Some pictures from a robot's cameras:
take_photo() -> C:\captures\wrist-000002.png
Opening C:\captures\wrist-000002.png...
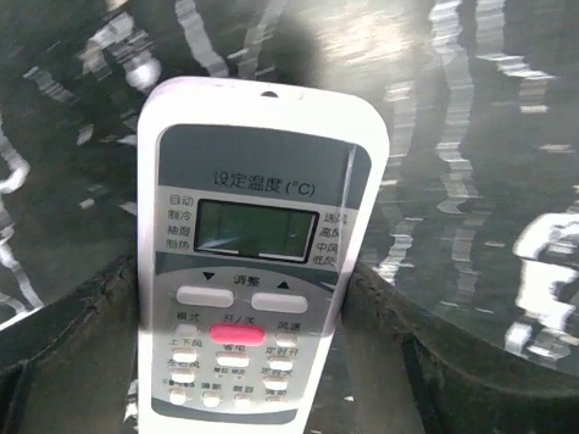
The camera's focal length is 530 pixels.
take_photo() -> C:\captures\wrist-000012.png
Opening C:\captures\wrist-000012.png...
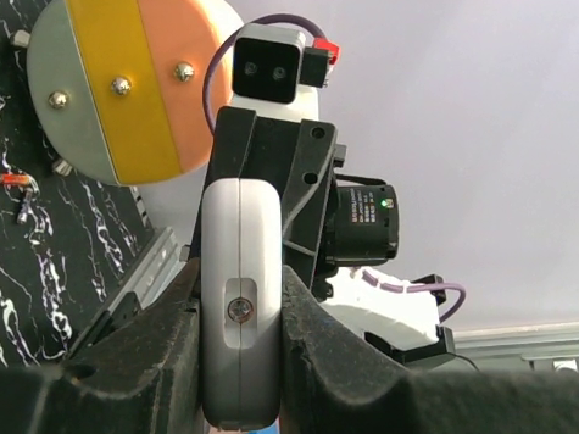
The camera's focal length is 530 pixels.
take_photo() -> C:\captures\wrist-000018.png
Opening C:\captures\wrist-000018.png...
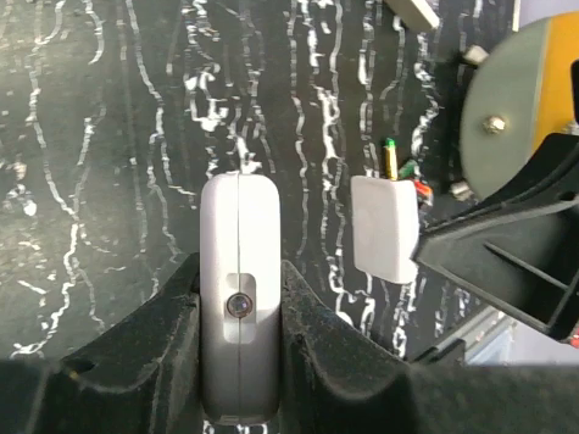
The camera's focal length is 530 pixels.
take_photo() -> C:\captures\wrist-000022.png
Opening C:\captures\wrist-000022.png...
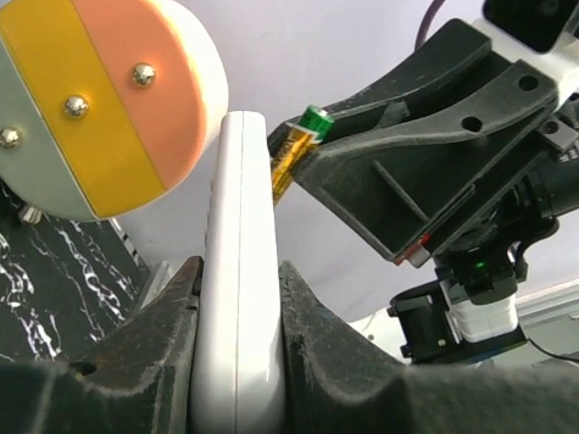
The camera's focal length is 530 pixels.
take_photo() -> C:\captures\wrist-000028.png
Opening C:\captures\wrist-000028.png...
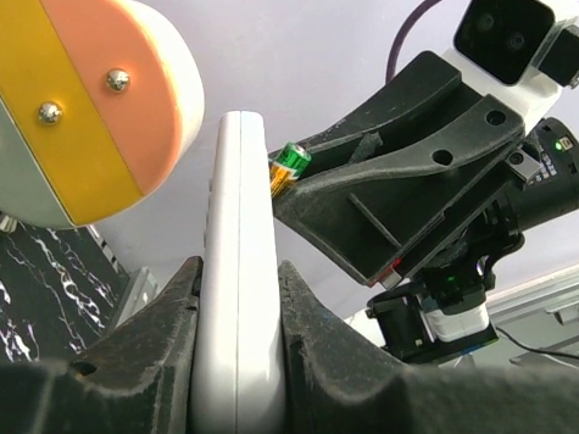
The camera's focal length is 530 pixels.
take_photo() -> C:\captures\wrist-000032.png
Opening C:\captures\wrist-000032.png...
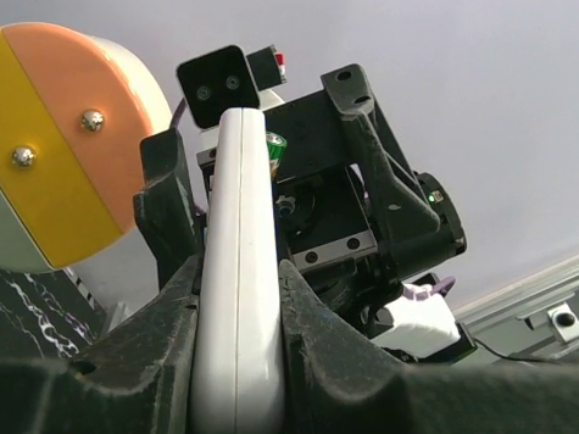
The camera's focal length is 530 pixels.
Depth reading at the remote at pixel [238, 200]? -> 131 millimetres
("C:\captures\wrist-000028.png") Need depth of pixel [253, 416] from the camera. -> 85 millimetres
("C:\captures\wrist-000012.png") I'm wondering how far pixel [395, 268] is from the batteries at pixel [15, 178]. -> 626 millimetres
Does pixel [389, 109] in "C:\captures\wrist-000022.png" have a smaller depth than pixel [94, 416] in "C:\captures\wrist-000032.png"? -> No
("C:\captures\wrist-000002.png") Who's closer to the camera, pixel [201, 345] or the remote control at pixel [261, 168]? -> The remote control at pixel [261, 168]
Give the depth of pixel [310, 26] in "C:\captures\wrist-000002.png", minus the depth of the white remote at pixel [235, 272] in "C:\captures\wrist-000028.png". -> 24 millimetres
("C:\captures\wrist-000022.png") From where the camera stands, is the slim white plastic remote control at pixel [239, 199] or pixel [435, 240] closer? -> The slim white plastic remote control at pixel [239, 199]
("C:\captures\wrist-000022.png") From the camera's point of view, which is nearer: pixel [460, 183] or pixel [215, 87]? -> Pixel [460, 183]
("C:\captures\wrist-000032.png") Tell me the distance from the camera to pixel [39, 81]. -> 460 millimetres
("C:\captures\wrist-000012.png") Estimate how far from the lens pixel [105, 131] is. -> 582 millimetres
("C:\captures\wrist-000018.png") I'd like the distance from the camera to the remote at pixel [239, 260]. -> 110 millimetres
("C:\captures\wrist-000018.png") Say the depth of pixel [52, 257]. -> 292 millimetres
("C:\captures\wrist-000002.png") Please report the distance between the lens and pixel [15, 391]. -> 64 millimetres
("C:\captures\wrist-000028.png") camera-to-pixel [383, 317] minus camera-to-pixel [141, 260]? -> -244 millimetres
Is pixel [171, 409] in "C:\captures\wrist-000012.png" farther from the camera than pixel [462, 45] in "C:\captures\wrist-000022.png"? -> No
